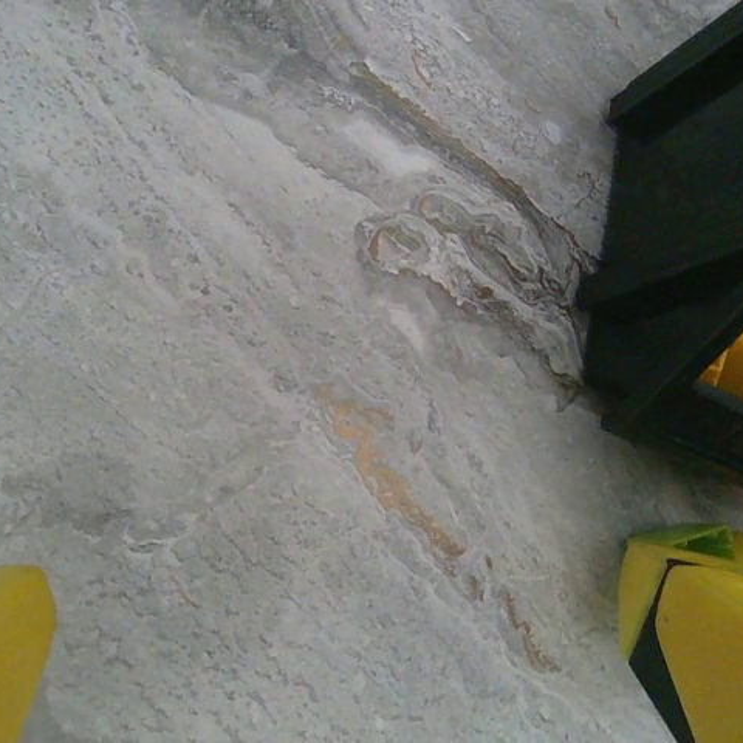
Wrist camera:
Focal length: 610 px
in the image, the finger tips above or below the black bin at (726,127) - Below
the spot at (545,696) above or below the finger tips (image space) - Below
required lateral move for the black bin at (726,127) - Right
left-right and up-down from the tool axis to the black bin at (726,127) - 4.9 in to the right, 2.3 in up
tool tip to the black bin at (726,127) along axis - 6.0 in
